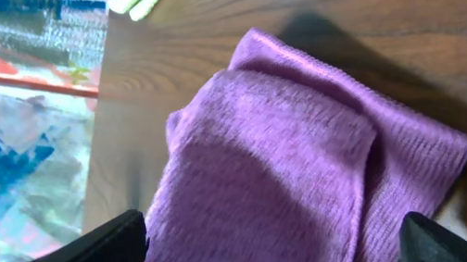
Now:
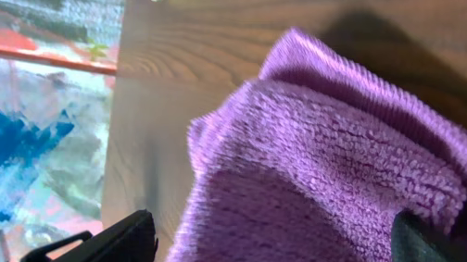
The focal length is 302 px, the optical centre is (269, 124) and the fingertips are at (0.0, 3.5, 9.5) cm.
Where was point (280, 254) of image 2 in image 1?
[243, 206]
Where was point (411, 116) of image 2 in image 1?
[339, 84]
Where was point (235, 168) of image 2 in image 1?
[202, 142]
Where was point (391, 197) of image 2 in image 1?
[322, 144]
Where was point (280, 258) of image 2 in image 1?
[243, 209]
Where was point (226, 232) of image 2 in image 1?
[195, 192]
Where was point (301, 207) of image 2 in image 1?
[257, 169]
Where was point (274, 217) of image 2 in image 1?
[236, 178]
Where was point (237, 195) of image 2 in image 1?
[204, 163]
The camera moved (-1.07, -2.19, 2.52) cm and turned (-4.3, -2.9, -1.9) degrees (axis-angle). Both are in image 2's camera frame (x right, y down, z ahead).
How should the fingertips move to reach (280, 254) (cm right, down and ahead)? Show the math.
Match in image 1: (243, 206)
Lens distortion: small
Without the rotation = (243, 206) rotated by (4.3, 2.9, 1.9) degrees = (256, 181)
Disparity in y = 181 - 254 = -73 px
Pixels from centre = 181 - 124 = 57 px
Depth = (focal length * move down - pixels from centre * move ahead) / disparity = (302 * (-2.19) - 57 * 2.52) / (-73) = (-661.38 - 143.64) / (-73) = -805.02 / (-73) = 11.0 cm
Right of the camera = (x - centre x) * depth / focal length = (280 - 269) * 11.0 / 302 = 0.4 cm
Down from the camera = (y - centre y) * depth / focal length = (254 - 124) * 11.0 / 302 = 4.7 cm
Offset = (right, down, depth) - fingertips = (0.4, 4.7, 11.0) - (0.0, 3.5, 9.5) = (0.4, 1.2, 1.5) cm
Between the fingers? maybe
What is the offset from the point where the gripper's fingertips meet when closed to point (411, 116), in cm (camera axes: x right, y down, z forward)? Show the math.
Match in image 1: (339, 84)
Lens distortion: small
Without the rotation = (339, 84) rotated by (4.3, 2.9, 1.9) degrees = (358, 63)
Disparity in x = 358 - 411 = -53 px
Pixels from centre = 358 - 269 = 89 px
Depth = (focal length * move right - pixels from centre * move ahead) / disparity = (302 * (-1.07) - 89 * 2.52) / (-53) = (-323.14 - 224.28) / (-53) = -547.42 / (-53) = 10.3 cm
Right of the camera = (x - centre x) * depth / focal length = (411 - 269) * 10.3 / 302 = 4.8 cm
Down from the camera = (y - centre y) * depth / focal length = (116 - 124) * 10.3 / 302 = -0.3 cm
Offset = (right, down, depth) - fingertips = (4.8, -0.3, 10.3) - (0.0, 3.5, 9.5) = (4.8, -3.8, 0.8) cm
Between the fingers? no
